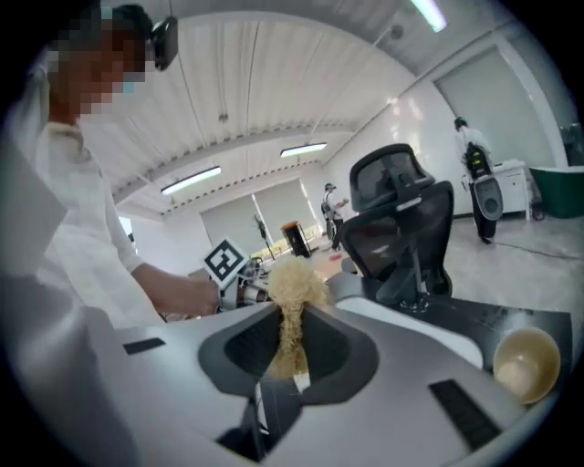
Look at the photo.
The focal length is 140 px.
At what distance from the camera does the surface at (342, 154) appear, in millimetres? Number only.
3641
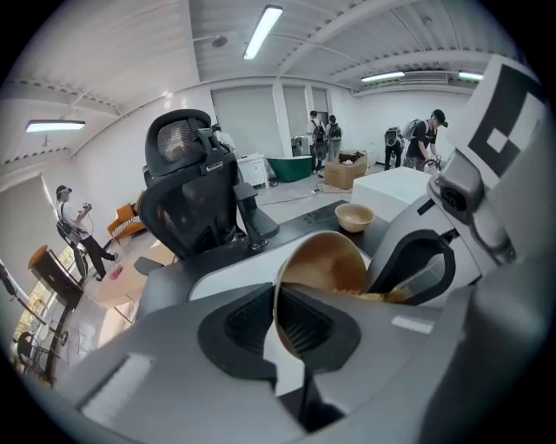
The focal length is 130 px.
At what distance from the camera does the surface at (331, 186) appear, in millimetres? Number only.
2700
